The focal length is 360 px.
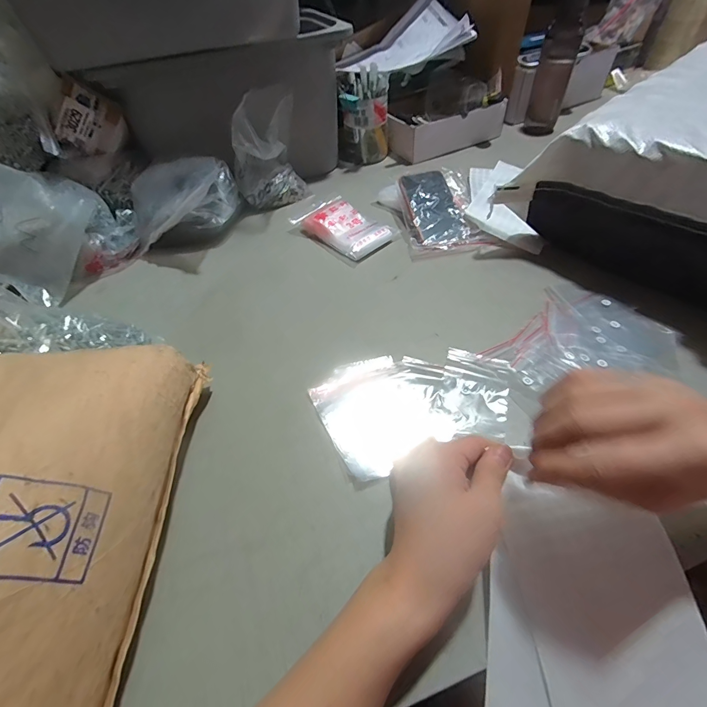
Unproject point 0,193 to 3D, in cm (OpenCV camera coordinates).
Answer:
(-47.4, -21.5, 48.3)

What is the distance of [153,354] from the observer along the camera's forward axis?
12.67 inches

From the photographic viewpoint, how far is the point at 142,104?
21.98 inches

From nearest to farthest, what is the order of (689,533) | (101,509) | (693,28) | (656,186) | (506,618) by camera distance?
(101,509), (506,618), (689,533), (656,186), (693,28)

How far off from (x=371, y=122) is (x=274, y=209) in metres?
0.261

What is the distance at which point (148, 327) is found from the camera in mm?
468

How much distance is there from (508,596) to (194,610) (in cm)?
23.1

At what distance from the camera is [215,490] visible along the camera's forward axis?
0.348 m

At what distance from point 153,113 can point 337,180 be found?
1.036 ft

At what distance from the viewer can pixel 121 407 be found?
27.0 cm

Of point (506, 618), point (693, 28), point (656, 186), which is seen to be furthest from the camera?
point (693, 28)

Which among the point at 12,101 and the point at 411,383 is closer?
the point at 411,383

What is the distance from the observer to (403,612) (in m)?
0.216

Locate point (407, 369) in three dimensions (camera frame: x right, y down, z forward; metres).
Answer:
(0.059, 0.017, 0.393)

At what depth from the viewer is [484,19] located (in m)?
0.704

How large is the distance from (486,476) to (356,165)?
27.22 inches

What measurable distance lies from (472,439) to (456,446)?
1.4cm

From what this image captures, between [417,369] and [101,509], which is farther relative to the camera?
[417,369]

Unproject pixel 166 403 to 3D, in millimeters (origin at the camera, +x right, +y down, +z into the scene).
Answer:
(-157, 42, 303)

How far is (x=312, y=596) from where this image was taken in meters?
0.273

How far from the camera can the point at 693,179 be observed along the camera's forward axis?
1.183 ft

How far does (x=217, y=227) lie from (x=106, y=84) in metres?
0.239

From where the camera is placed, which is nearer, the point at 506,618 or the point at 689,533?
the point at 506,618
